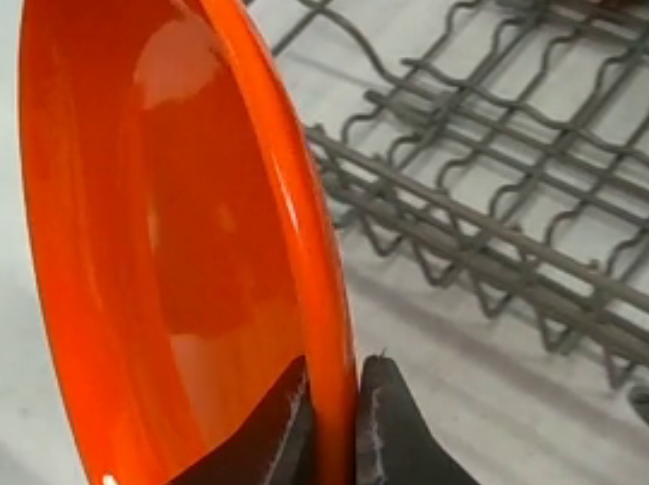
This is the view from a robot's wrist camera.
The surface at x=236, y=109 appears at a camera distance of 7 inches.
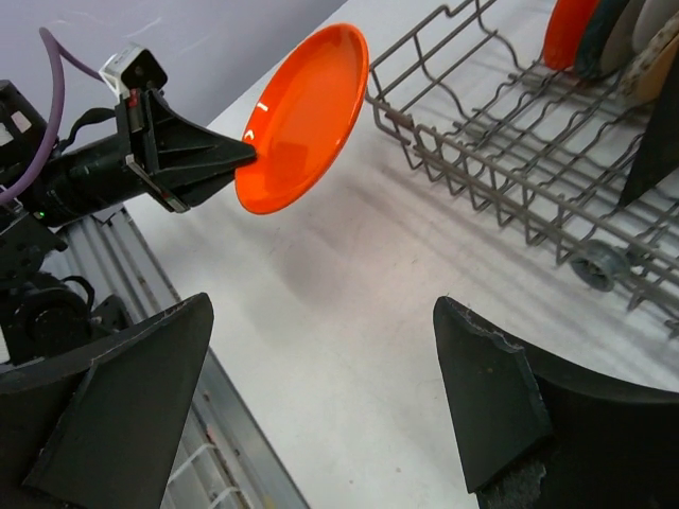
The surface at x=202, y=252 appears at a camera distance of 20 inches.
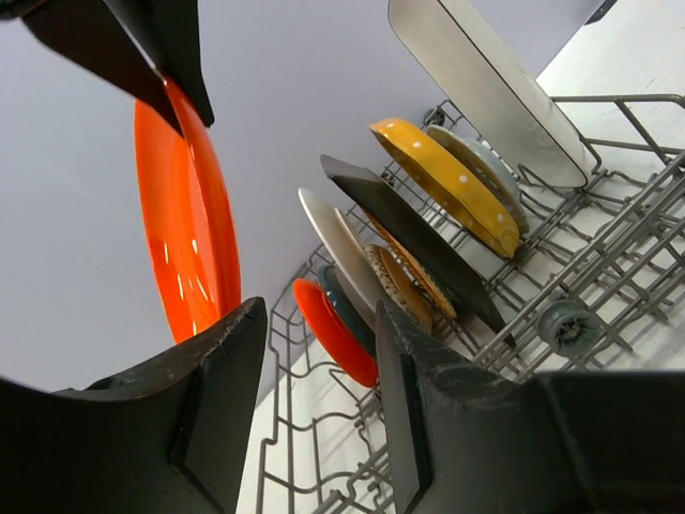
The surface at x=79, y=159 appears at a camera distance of 23 inches.
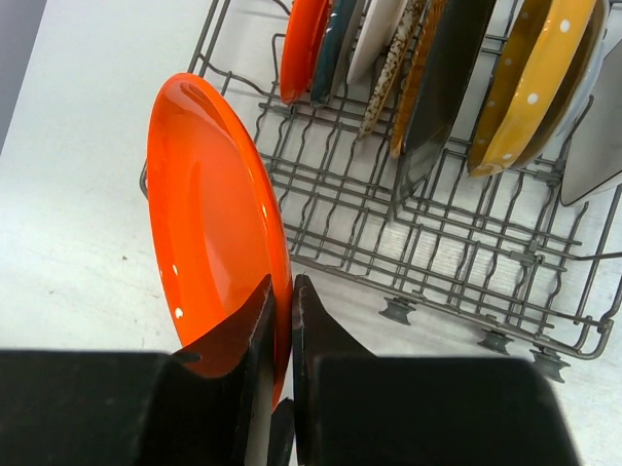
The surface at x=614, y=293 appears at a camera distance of 15 inches.
